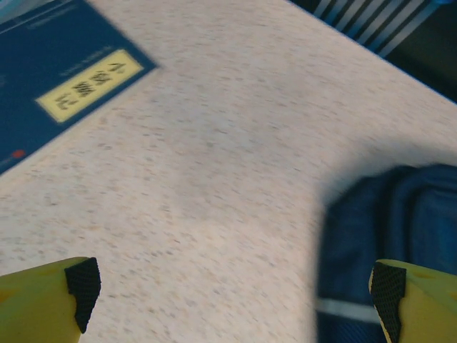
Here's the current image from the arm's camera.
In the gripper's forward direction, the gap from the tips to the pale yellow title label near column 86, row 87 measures 200mm.
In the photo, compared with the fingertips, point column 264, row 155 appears higher.
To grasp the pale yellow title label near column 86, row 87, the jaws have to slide left.
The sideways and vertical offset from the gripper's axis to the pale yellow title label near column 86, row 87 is 137mm to the left and 27mm up.
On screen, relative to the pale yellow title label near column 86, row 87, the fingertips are lower.
